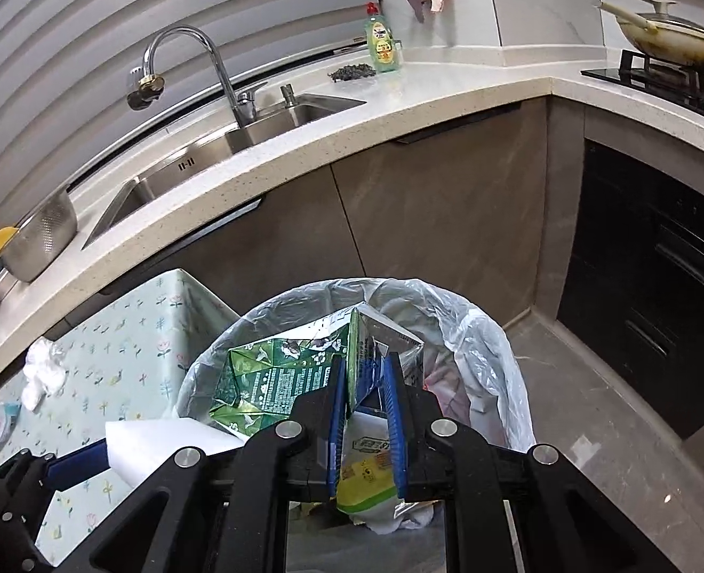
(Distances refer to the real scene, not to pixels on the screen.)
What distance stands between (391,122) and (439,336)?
0.334m

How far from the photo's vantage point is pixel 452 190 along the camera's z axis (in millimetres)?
579

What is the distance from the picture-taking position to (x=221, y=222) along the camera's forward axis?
42.8cm

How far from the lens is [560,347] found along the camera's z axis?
90.1cm

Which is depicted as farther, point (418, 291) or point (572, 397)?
point (572, 397)

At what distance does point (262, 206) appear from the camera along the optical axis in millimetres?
452

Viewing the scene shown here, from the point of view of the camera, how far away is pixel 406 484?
6.5cm

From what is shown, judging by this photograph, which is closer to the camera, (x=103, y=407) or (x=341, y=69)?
(x=103, y=407)

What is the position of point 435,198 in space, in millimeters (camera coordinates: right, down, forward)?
(151, -159, 573)

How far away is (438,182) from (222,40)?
2.542 ft

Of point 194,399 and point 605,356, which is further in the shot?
point 605,356

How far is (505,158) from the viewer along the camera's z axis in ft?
1.926

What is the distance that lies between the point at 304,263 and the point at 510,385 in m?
0.412

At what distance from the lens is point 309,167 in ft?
1.430

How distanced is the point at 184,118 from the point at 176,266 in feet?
2.075

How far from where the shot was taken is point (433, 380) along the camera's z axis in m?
0.319

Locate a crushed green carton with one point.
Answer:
[278,379]

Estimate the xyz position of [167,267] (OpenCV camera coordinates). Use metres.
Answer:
(-0.269, -0.027, 0.429)
